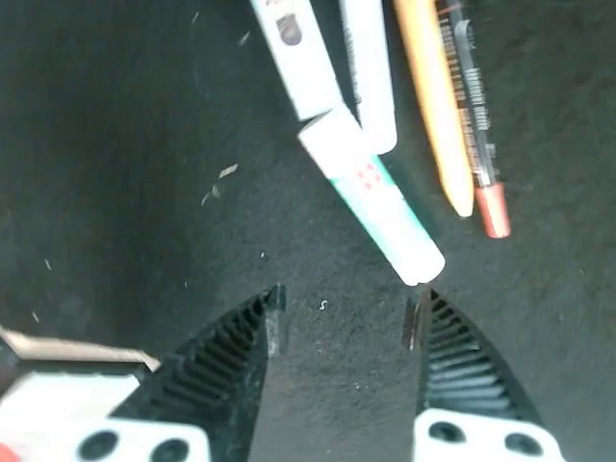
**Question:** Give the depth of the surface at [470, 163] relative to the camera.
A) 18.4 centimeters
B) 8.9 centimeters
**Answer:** A) 18.4 centimeters

